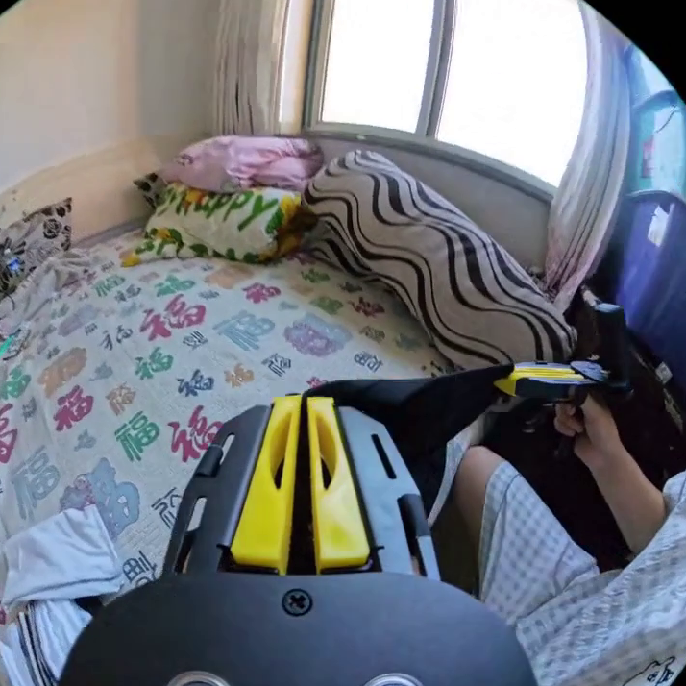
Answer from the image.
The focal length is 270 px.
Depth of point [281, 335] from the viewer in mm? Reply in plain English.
Its depth is about 955 millimeters.

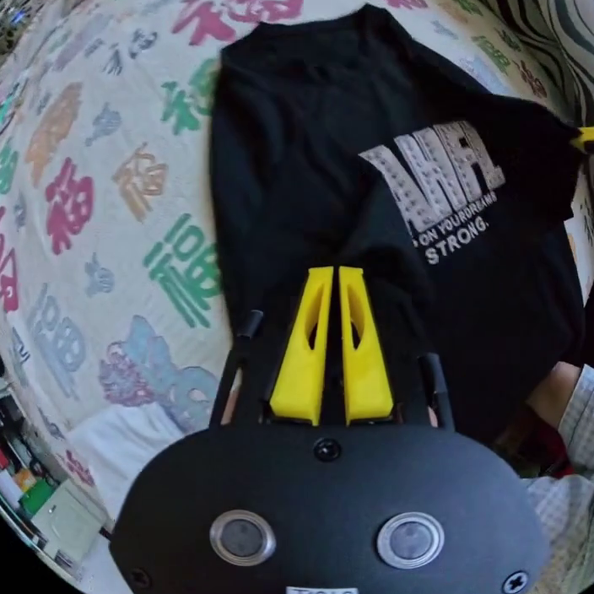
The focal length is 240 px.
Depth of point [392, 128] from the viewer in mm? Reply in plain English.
Its depth is about 264 millimeters.

